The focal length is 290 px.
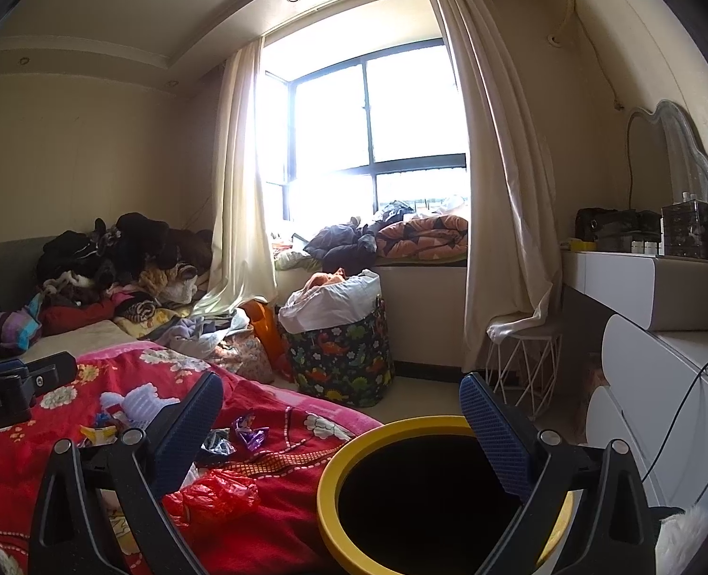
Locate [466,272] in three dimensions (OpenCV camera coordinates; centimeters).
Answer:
(59.2, -8.1, 144.7)

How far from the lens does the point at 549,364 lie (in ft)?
3.957

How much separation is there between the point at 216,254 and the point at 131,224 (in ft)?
2.317

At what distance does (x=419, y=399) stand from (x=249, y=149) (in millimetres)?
2146

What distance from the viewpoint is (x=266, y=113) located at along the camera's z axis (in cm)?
225.4

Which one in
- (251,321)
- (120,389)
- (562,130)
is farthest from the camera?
(251,321)

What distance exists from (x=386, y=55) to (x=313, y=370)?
2.437 metres

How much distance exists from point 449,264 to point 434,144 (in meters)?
0.931

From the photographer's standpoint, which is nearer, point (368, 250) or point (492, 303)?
point (492, 303)

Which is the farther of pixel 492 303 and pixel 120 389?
pixel 492 303

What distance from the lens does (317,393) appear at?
1.437 meters

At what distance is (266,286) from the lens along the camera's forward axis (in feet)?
6.449

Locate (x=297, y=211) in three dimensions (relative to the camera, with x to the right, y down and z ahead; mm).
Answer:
(-490, -667, 2437)

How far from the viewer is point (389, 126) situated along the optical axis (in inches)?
76.47

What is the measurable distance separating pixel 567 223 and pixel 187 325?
217.3 centimetres

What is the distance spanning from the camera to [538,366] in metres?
1.108

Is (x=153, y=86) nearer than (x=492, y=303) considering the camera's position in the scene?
No

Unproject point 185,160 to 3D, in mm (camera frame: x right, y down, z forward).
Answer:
(-1842, -1425, 2607)

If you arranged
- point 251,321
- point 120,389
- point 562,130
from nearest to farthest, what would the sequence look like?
point 120,389, point 562,130, point 251,321

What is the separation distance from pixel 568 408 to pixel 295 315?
150.7 cm

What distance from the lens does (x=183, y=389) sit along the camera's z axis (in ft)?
1.535

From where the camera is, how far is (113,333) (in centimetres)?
103.6

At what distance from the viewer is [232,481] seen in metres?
0.234
